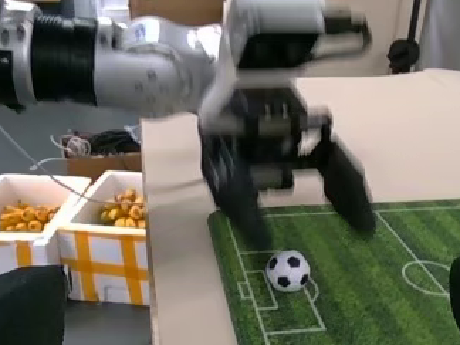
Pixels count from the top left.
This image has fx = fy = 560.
The real width of the soccer ball is roughly 0.9 inches.
